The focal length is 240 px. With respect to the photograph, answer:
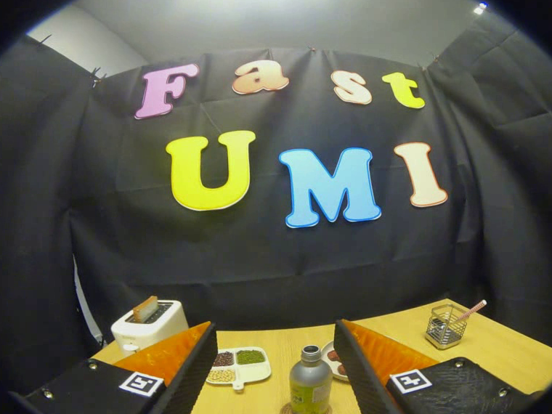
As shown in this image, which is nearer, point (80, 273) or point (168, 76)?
point (80, 273)

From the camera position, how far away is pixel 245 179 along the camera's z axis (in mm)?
752

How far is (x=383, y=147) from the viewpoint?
2.635 feet

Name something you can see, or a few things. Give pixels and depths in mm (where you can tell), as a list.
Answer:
- wire holder (447, 324)
- small bottle (311, 388): 205 mm
- small plate (332, 364)
- white toaster (148, 324): 366 mm

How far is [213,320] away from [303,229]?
0.449 metres

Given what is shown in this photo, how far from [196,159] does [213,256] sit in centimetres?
36.8

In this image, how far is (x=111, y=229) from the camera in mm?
689

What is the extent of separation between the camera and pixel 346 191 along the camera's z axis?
76.5 centimetres

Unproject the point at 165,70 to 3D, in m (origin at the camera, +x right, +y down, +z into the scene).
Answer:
(-0.502, -0.743, 0.837)

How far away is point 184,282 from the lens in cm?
68.6

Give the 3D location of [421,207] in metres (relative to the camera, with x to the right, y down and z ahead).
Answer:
(0.530, -0.013, 0.755)

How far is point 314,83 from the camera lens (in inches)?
33.26

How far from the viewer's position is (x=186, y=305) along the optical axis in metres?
0.674

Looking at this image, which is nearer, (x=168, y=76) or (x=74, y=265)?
(x=74, y=265)

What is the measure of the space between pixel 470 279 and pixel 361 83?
42.03 inches

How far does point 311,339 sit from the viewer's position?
51.8 cm

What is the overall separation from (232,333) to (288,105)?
2.966ft
